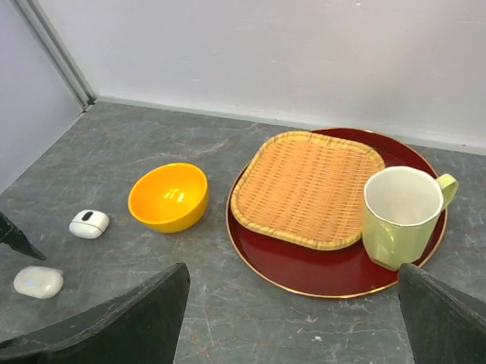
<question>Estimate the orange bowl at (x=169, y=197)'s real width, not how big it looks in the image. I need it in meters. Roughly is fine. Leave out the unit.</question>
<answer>0.11</answer>
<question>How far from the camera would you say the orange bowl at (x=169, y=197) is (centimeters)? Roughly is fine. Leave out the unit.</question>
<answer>54</answer>
